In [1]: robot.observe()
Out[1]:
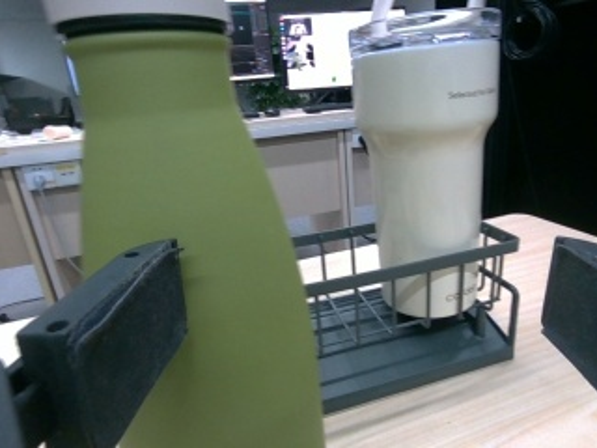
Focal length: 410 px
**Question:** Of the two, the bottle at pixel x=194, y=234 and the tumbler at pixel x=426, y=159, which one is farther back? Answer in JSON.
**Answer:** {"estimate": "tumbler"}

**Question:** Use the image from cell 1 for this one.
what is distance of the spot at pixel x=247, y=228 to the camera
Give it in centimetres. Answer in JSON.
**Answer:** {"estimate_cm": 11.6}

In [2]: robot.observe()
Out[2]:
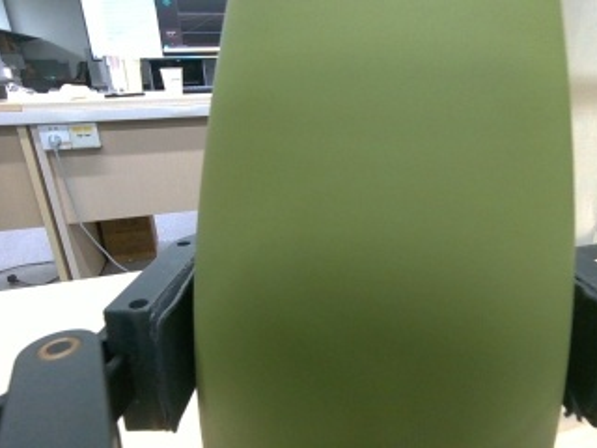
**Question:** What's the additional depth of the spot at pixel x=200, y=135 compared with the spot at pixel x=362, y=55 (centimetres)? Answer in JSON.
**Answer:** {"estimate_cm": 141.6}

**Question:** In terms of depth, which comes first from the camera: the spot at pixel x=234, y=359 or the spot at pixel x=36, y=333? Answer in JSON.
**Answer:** {"estimate": "spot at pixel x=234, y=359"}

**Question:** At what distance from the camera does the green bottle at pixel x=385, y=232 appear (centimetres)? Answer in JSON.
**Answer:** {"estimate_cm": 5.7}

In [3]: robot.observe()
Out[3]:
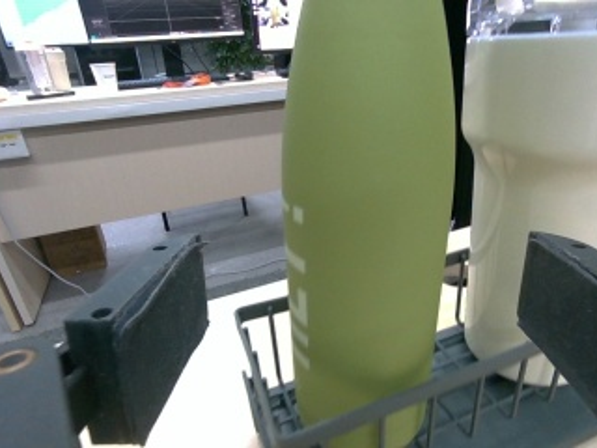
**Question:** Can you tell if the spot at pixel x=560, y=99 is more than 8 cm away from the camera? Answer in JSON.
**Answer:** {"estimate": true}

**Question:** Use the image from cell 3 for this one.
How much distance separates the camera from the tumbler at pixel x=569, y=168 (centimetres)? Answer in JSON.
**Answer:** {"estimate_cm": 16.7}

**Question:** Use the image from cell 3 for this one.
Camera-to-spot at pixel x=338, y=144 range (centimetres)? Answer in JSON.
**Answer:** {"estimate_cm": 13.1}

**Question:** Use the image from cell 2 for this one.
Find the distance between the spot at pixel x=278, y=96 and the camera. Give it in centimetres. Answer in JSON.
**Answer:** {"estimate_cm": 5.9}

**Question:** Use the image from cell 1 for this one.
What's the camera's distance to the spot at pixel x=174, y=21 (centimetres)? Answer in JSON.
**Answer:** {"estimate_cm": 10.1}

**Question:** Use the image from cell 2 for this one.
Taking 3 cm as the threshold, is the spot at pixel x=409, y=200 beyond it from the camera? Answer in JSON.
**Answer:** {"estimate": true}

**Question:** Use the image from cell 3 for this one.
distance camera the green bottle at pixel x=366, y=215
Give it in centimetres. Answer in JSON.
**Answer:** {"estimate_cm": 13.7}

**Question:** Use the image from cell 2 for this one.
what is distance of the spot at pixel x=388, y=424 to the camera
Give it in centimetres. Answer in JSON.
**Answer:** {"estimate_cm": 6.2}

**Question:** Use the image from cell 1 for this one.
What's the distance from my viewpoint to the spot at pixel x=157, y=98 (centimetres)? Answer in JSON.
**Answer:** {"estimate_cm": 10.5}

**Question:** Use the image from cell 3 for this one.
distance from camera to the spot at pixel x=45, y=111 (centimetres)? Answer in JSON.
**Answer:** {"estimate_cm": 125.4}

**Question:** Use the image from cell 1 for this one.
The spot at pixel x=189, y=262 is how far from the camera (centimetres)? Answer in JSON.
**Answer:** {"estimate_cm": 10.1}

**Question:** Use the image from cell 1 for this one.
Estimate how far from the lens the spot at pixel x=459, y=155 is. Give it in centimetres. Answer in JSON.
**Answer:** {"estimate_cm": 25.7}

